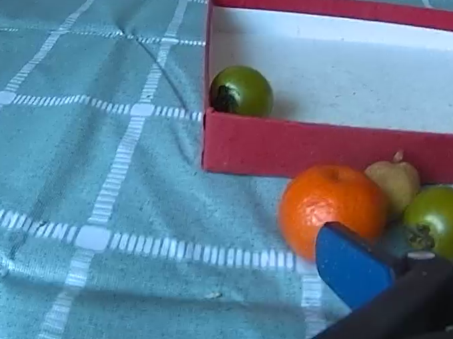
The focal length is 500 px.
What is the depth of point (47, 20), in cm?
41.4
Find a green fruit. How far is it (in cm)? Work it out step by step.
Position in the image: (242, 90)
Edge pixels: (211, 85), (273, 95)
Apparent span = √((273 − 211)² + (95 − 85)²) = 63 px
Real span ≈ 3.4 cm
Distance from the camera = focal length × real span / apparent span = 500 × 3.4 / 63 = 27.0 cm
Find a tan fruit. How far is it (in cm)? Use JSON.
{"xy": [395, 180], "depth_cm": 19.7}
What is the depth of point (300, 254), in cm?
18.1
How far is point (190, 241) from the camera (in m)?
0.201
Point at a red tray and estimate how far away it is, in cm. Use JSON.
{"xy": [422, 156], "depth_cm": 21.4}
